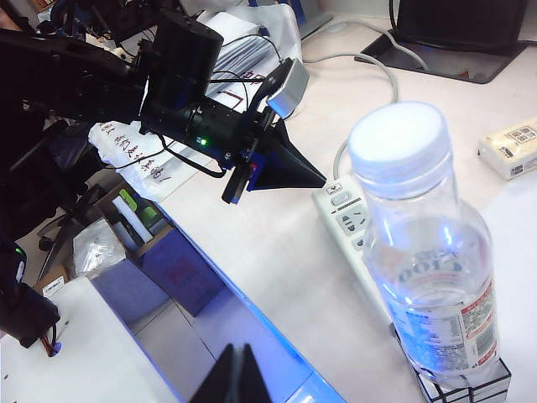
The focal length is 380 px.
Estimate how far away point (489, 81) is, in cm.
55.5
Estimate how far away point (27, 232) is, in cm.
166.3
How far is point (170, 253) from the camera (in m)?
1.30
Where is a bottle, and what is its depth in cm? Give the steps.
Pixel: (428, 253)
Opposite edges: (369, 270), (486, 224)
Apparent span = sqrt((486 - 369)^2 + (270 - 224)^2) = 126 px
Actual span ≈ 6.1 cm
Depth = focal length * actual span / apparent span = 380 * 6.1 / 126 = 18.4 cm
